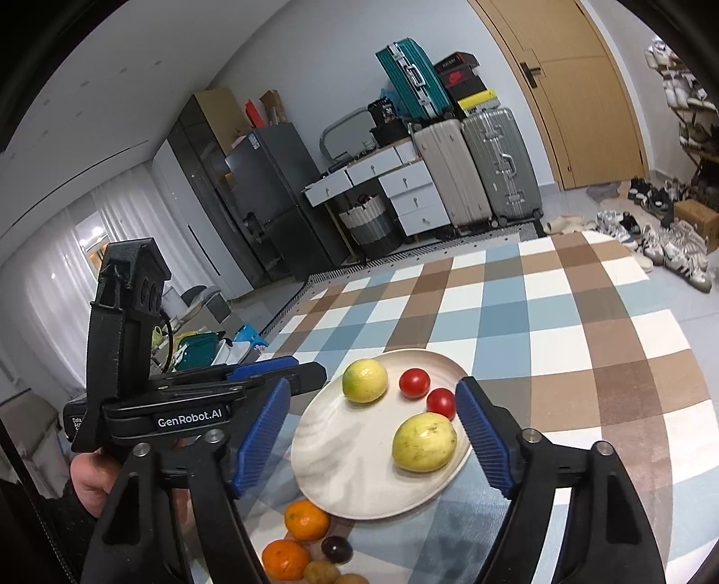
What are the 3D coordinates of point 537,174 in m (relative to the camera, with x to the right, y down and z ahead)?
(1.275, -1.069, 1.673)

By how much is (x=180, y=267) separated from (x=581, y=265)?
3.946 metres

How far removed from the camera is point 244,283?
319.0cm

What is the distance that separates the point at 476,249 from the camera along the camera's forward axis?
58.74 inches

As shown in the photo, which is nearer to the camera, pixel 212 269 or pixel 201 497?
pixel 201 497

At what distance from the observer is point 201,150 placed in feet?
6.955

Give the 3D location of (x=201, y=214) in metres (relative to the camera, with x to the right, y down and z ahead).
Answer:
(-2.038, -1.158, 2.687)

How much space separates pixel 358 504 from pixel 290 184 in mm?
2280

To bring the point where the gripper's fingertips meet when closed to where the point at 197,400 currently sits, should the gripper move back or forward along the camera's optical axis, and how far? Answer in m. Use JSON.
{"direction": "back", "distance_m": 0.023}

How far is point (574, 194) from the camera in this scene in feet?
4.994

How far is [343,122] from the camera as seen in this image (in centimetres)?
191.7

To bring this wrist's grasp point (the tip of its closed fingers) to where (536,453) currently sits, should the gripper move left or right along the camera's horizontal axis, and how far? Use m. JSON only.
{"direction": "right", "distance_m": 0.049}

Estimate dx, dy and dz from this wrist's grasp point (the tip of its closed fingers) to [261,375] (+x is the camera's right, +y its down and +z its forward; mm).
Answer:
(-68, 2, 25)

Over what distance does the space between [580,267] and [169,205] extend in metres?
4.120

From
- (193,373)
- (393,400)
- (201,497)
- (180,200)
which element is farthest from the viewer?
(180,200)

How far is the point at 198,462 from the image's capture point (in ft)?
0.199

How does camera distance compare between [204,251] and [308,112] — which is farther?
[204,251]

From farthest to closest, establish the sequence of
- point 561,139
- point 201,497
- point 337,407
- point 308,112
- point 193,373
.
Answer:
point 308,112 → point 561,139 → point 337,407 → point 193,373 → point 201,497

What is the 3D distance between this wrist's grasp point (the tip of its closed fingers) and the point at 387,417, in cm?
16.5

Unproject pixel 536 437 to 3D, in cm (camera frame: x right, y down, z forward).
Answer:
(5.4, 4.1, 7.2)

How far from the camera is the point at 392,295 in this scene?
0.507 meters

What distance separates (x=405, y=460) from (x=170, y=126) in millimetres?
3700

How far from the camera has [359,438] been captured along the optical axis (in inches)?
10.50

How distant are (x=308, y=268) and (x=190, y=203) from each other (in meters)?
1.860

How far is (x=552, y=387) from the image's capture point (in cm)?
21.0

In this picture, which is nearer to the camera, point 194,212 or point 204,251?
point 194,212

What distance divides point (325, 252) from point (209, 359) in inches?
64.46
